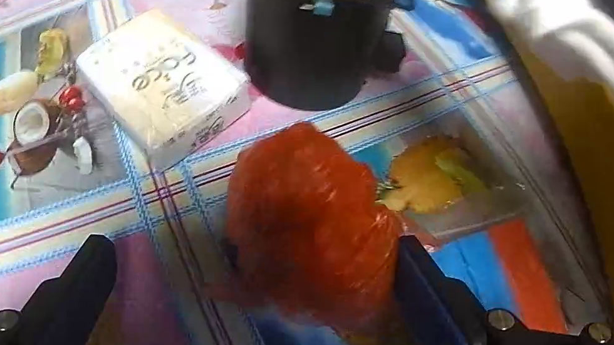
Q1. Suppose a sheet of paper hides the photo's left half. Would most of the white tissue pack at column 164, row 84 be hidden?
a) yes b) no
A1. a

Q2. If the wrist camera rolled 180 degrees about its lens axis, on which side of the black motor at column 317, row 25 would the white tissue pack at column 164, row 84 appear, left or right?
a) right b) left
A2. a

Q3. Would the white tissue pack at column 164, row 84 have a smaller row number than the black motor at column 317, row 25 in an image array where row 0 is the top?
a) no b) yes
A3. a

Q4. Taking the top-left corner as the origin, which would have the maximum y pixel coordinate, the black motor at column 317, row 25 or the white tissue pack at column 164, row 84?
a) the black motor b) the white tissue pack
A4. b

